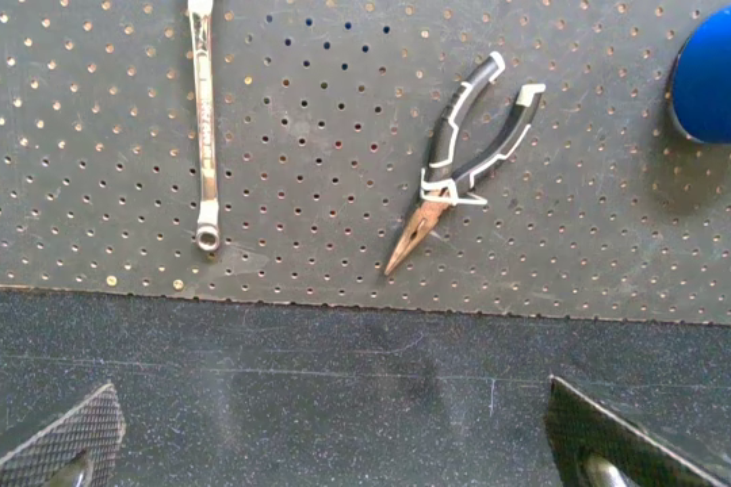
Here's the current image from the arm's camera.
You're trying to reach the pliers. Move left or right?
It's right for the pliers.
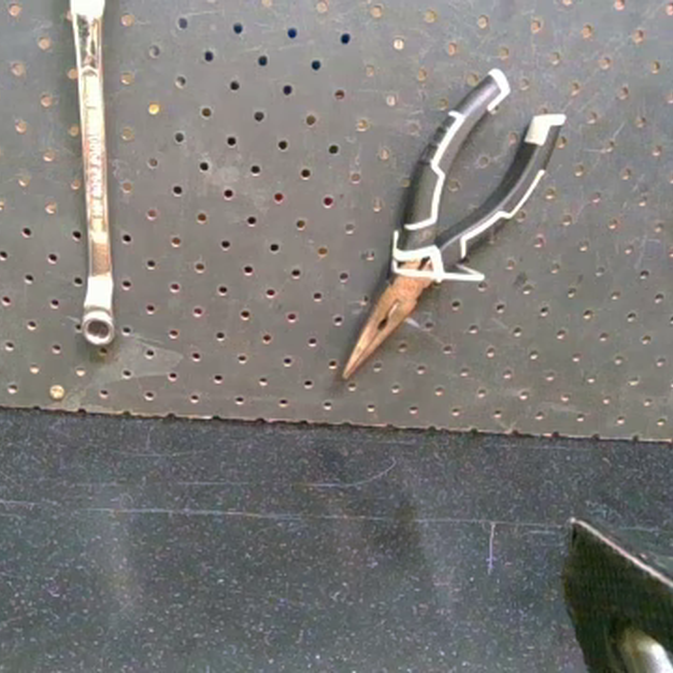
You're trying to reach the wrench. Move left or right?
It's left for the wrench.
